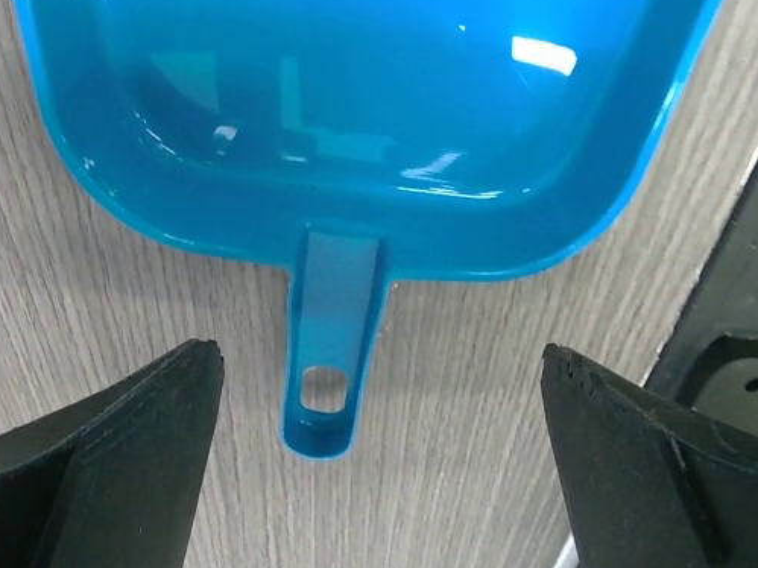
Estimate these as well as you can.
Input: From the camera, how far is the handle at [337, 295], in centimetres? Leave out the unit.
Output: 13.6
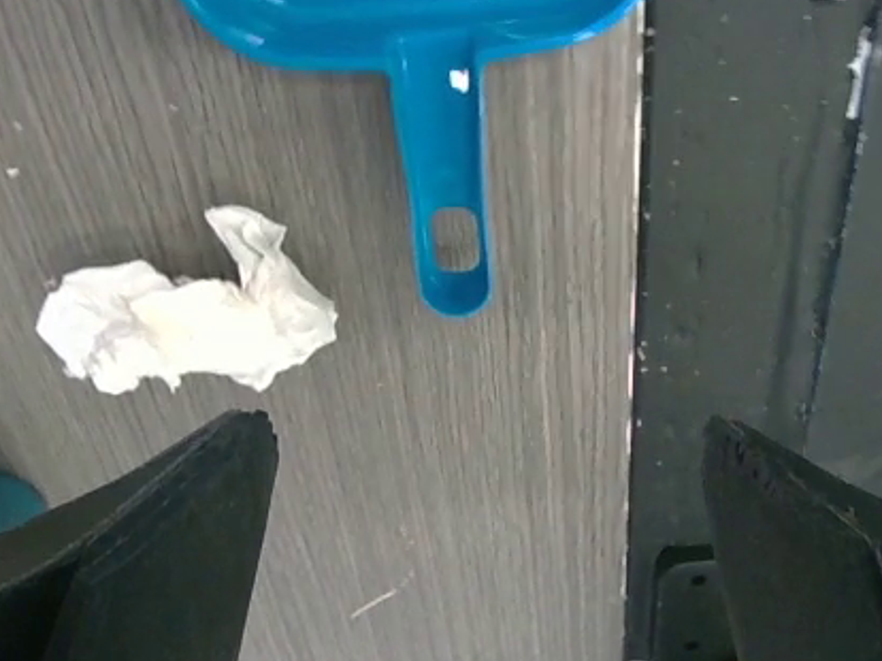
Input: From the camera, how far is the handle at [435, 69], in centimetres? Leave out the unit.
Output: 20.3
